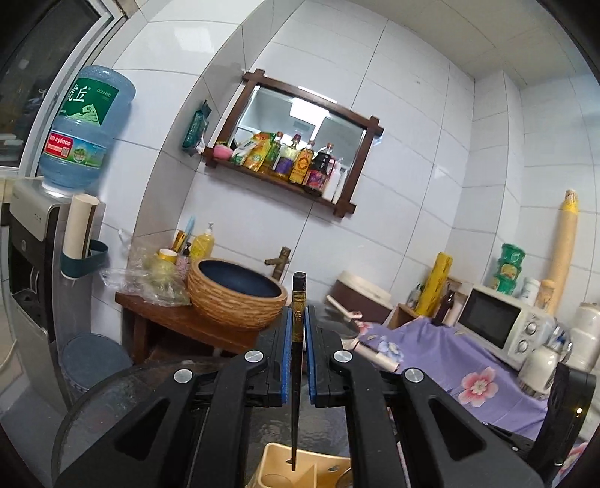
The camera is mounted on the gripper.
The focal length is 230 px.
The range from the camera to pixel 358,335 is 83 centimetres.
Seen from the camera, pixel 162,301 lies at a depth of 67 centimetres.
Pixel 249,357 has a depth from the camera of 8 centimetres.
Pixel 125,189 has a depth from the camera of 59 centimetres.
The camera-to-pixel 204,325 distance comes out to 68 centimetres.
